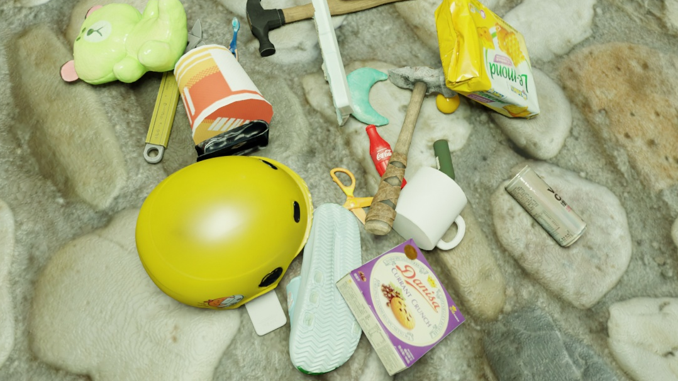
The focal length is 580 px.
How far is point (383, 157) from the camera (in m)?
0.905
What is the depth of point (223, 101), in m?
0.822
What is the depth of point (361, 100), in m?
0.949
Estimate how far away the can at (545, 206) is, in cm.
92.4
